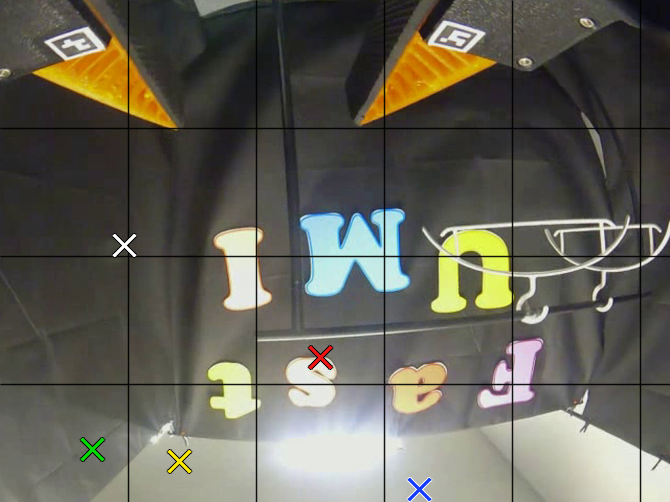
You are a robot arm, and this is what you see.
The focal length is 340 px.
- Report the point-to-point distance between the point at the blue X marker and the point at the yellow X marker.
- 6.2 ft
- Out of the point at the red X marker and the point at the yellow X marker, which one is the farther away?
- the point at the yellow X marker
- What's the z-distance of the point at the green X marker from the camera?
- 1.8 ft
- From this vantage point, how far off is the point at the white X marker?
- 2.5 ft
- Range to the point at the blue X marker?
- 6.0 ft
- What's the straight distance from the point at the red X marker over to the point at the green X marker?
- 2.7 ft
